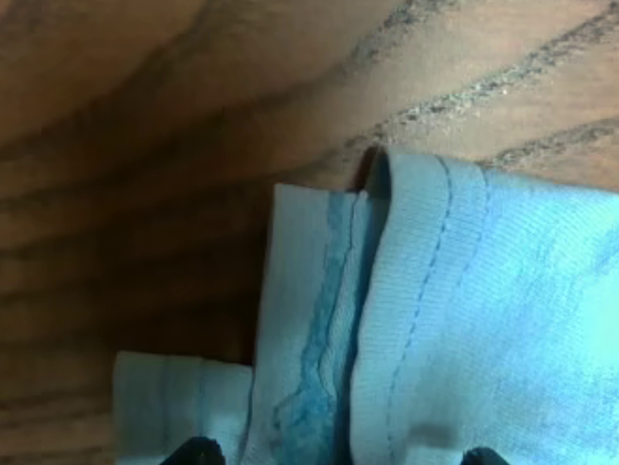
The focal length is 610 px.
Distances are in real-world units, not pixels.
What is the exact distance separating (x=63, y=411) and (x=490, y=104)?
0.296 ft

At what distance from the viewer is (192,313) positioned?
0.105 metres

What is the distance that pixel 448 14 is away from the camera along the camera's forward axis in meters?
0.099

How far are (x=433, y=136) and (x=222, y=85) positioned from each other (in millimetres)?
35

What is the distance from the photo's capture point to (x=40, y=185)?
102mm

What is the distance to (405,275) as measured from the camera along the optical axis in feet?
0.333

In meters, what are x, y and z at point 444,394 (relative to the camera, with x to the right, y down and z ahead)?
(0.024, 0.028, 0.105)

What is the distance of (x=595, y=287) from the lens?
0.334 ft

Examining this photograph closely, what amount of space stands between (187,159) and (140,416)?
0.045 m

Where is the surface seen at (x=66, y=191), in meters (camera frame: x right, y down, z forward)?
(-0.039, -0.007, 0.102)

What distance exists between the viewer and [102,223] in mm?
103

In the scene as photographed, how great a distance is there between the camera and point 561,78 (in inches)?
3.93

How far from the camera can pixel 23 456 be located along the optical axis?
0.358 ft

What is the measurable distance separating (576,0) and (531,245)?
1.60 inches

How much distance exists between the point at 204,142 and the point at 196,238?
16mm

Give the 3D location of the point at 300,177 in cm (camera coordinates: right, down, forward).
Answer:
(-0.1, -0.9, 10.2)

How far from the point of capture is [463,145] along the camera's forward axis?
0.102m
